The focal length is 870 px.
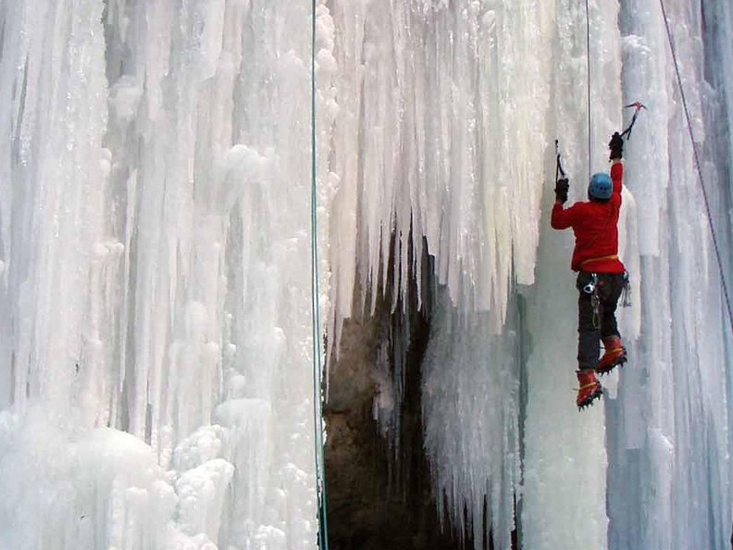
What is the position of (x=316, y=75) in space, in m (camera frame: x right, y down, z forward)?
(-0.20, -0.80, 3.49)

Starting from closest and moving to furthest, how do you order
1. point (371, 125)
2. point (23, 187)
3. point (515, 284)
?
point (23, 187) → point (371, 125) → point (515, 284)

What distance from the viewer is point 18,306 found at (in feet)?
9.47

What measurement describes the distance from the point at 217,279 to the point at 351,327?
2.28 metres

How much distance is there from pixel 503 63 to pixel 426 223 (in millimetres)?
836

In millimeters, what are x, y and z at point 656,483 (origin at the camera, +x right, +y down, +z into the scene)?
(1471, 1058, 4441)

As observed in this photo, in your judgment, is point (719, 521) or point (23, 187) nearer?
point (23, 187)

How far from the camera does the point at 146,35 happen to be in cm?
320

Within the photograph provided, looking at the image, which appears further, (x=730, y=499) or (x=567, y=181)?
(x=730, y=499)

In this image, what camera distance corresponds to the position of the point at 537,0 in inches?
165

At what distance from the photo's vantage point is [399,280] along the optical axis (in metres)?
5.51

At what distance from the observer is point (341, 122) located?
373cm

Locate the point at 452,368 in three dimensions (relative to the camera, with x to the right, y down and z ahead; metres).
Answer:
(0.50, 0.54, 5.11)

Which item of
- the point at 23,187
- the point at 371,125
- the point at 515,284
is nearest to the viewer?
the point at 23,187

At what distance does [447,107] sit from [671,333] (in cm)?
169

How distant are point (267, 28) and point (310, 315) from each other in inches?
44.0

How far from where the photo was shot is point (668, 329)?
4.40m

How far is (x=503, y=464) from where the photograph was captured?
4806 millimetres

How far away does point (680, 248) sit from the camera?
455 centimetres

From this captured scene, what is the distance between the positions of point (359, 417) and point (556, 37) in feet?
9.12

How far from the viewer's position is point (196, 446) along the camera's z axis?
9.92 ft

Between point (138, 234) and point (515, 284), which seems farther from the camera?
point (515, 284)

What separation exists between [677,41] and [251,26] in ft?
8.60
